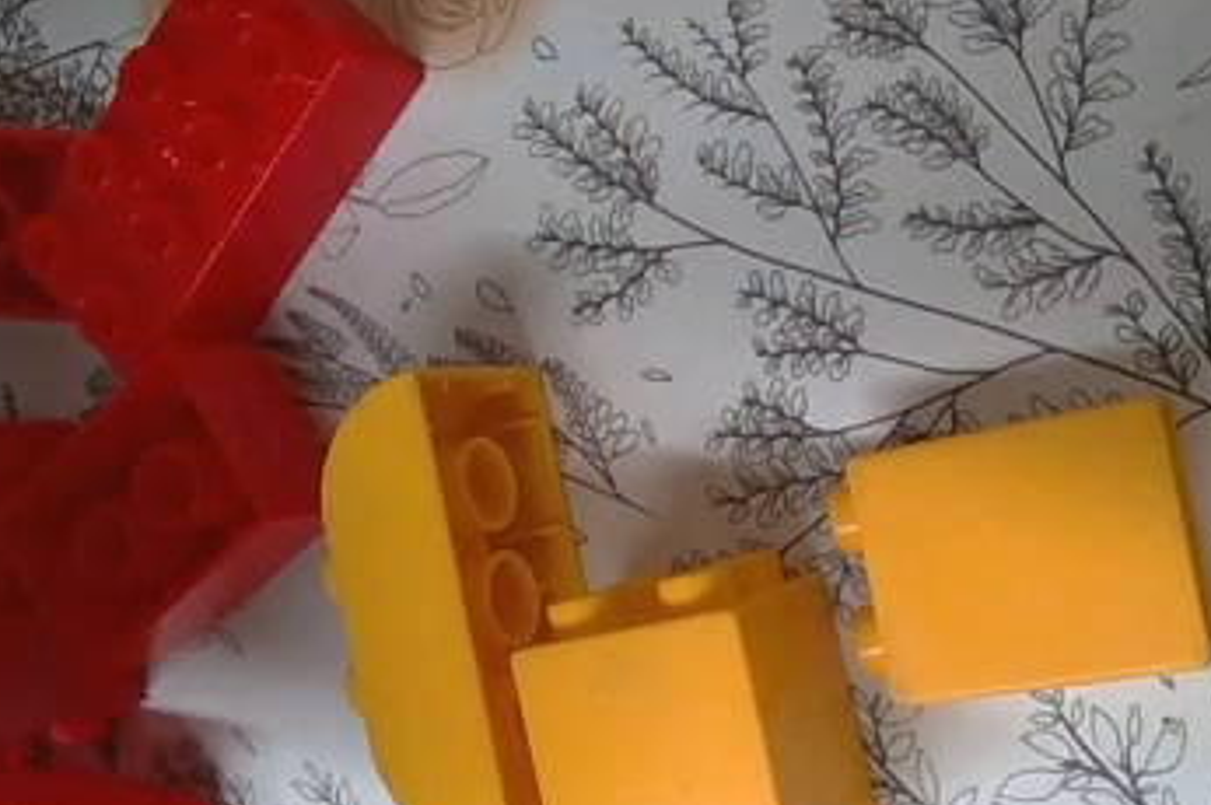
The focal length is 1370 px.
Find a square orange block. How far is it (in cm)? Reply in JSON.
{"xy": [694, 726], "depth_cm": 16.0}
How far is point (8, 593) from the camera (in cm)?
22.0
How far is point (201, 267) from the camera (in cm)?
20.3
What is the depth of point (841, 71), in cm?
18.3
